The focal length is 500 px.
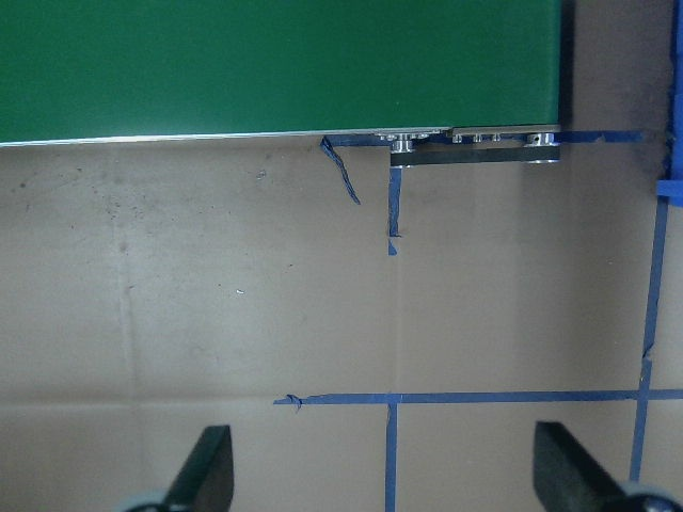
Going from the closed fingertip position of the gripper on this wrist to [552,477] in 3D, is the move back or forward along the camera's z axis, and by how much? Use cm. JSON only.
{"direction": "back", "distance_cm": 2.8}

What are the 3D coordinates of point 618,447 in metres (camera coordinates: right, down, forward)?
(0.267, 0.186, 0.481)

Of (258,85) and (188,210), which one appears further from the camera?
(188,210)

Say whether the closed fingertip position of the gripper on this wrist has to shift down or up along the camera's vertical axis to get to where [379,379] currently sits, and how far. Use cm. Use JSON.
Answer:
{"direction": "down", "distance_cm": 5.9}

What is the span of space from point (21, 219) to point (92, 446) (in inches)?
8.92

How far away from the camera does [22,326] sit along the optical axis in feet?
1.516

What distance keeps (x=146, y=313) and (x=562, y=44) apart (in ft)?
1.433

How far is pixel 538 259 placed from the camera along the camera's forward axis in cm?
45.0

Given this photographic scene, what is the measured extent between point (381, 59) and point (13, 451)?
501mm

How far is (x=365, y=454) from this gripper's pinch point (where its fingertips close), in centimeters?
35.0

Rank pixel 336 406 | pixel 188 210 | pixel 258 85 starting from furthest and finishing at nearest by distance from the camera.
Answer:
pixel 336 406 → pixel 188 210 → pixel 258 85

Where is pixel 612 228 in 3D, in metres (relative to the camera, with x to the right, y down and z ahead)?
(0.241, -0.025, 0.445)

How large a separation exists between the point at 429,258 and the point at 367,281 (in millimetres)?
60

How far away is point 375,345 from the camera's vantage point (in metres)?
0.464

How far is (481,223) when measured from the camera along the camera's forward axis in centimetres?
44.5

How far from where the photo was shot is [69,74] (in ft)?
1.178

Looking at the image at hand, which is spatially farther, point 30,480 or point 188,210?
point 30,480

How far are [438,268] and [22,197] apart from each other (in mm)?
378

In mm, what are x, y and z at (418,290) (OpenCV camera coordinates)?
(69, 32, 456)

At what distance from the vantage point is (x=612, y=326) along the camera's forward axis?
18.13 inches

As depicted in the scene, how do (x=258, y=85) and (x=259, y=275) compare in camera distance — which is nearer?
(x=258, y=85)

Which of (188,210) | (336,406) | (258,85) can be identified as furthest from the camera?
(336,406)

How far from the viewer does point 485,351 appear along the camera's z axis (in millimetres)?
465

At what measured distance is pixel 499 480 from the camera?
0.487 meters

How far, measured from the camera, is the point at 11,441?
48.1 centimetres

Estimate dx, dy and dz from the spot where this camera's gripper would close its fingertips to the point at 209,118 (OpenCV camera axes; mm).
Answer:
(-109, -157, 201)

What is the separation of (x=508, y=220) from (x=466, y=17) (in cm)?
17.6
